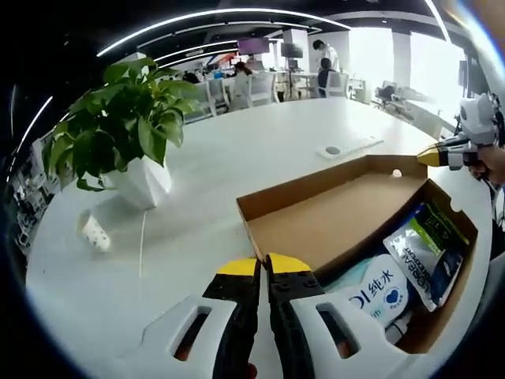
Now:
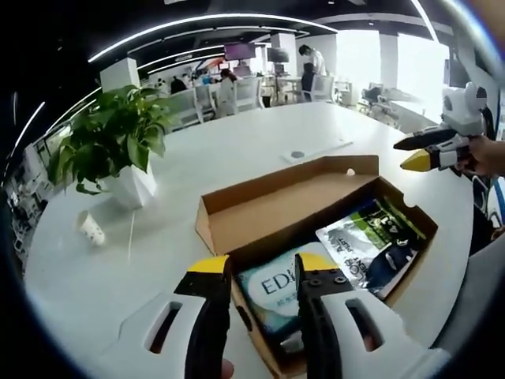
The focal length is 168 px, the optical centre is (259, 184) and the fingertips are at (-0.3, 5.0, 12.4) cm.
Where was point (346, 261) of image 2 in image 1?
[413, 273]
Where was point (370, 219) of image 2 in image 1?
[426, 225]
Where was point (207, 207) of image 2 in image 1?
[243, 211]
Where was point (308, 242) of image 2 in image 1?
[377, 253]
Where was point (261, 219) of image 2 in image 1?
[315, 224]
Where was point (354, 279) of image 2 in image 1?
[421, 290]
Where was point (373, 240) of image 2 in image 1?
[432, 247]
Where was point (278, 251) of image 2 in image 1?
[344, 265]
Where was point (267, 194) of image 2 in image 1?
[314, 196]
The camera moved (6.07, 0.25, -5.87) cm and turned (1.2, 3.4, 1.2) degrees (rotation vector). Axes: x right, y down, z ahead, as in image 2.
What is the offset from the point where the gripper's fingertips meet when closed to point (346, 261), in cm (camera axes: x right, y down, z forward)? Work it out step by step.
Same point in image 1: (413, 273)
Lens distortion: too large to triangulate
Depth ~ 17.2 cm
Right of the camera ~ 10.7 cm
Down from the camera ~ 9.7 cm
From the fingertips = (right, down, depth) - fingertips = (10.7, 9.7, 17.2) - (-0.3, 5.0, 12.4) = (11.0, 4.7, 4.8) cm
Between the fingers? no
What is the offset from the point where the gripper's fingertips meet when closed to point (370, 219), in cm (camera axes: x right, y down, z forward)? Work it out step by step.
Same point in image 1: (426, 225)
Lens distortion: too large to triangulate
Depth ~ 21.5 cm
Right of the camera ~ 17.2 cm
Down from the camera ~ 5.5 cm
From the fingertips = (right, down, depth) - fingertips = (17.2, 5.5, 21.5) - (-0.3, 5.0, 12.4) = (17.5, 0.5, 9.1) cm
Between the fingers? no
